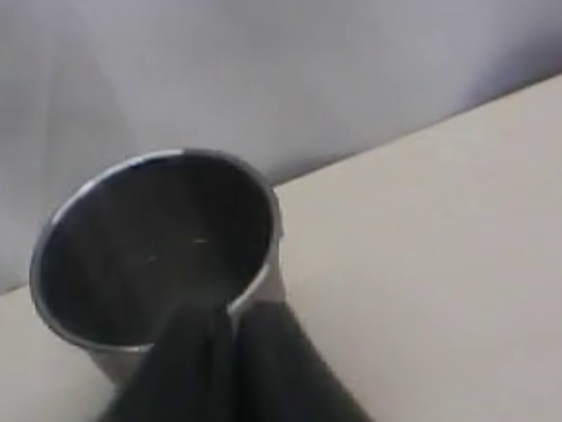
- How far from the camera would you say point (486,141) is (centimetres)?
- 49.4 centimetres
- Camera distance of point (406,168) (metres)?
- 0.493 metres
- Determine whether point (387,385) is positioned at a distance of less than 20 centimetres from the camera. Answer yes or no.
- No
